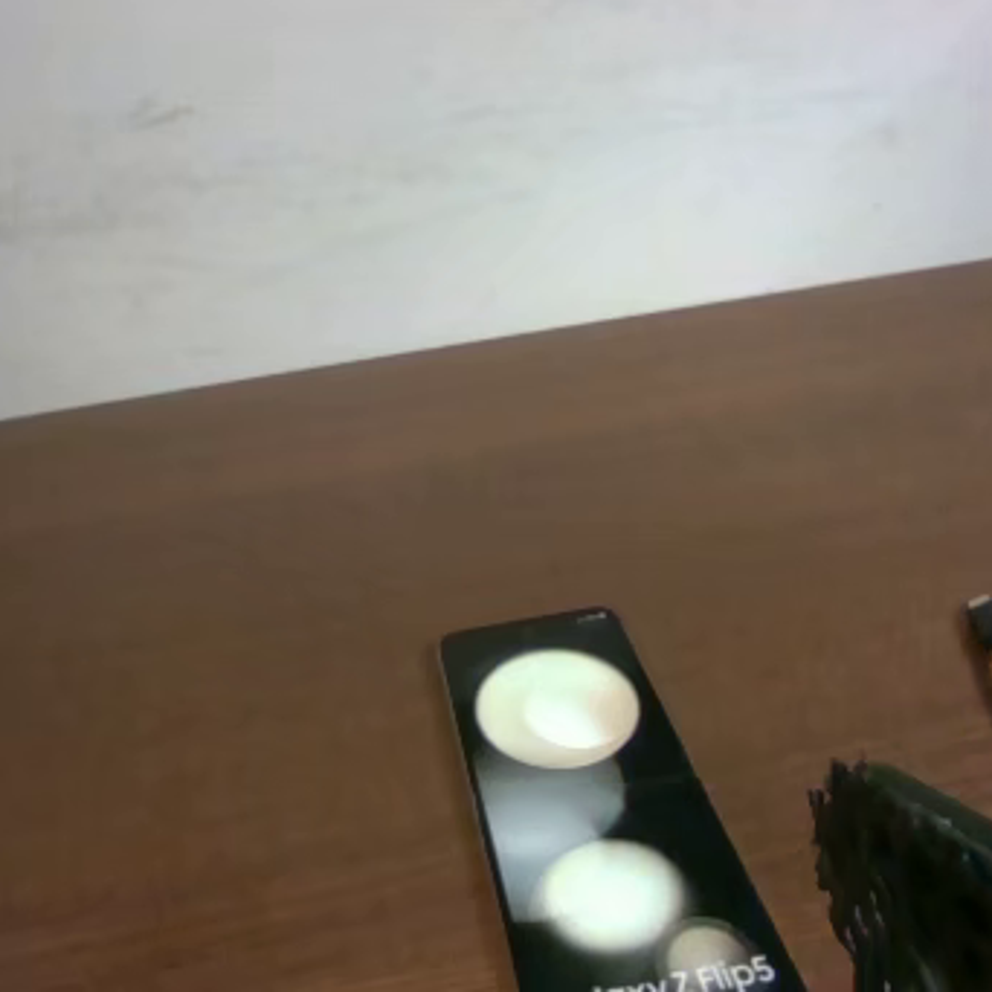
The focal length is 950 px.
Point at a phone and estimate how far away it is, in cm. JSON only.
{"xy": [630, 909], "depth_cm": 26.0}
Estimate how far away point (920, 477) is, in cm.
43.5
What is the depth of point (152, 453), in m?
0.550
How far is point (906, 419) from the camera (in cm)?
48.0
